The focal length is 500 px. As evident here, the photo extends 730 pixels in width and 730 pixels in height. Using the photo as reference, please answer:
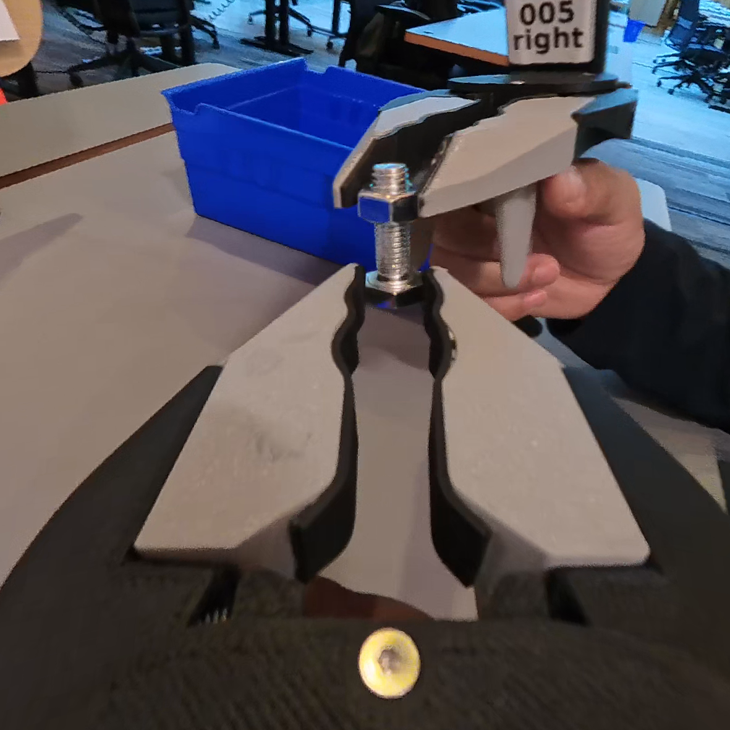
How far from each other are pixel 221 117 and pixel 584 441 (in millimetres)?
363

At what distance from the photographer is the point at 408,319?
36.7cm

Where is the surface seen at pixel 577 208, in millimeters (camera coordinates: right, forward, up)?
(86, 190, 64)

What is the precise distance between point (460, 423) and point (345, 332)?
0.110 ft

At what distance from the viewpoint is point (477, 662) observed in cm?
5.3

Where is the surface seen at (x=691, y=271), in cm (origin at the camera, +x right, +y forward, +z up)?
(19.8, 28.4, 5.8)

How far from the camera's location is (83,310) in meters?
0.332

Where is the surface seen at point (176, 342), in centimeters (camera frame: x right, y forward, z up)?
(-11.7, 32.1, 1.7)

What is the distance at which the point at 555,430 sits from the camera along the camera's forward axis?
81 millimetres

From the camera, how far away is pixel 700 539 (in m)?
0.065

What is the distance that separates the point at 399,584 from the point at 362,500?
0.142 ft

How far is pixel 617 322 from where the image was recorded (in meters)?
0.294

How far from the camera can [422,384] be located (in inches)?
12.56

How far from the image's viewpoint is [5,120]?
1.754ft

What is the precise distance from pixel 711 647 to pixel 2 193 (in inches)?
20.91

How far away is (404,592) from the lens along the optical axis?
227 millimetres
